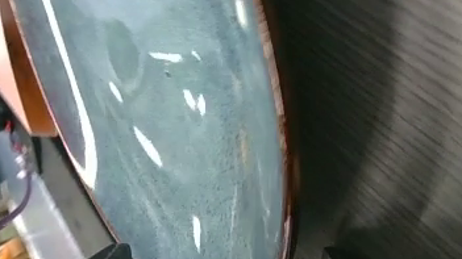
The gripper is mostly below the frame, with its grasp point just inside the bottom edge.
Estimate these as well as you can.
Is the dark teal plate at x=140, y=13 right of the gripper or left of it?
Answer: left
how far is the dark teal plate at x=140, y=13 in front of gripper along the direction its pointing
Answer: 3.1 in
